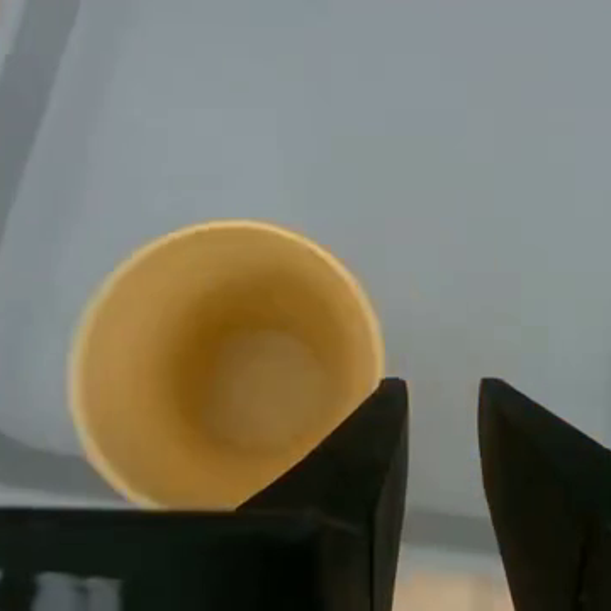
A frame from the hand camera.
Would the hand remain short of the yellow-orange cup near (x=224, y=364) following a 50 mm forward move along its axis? yes
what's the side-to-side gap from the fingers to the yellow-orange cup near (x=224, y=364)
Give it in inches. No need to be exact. 3 left
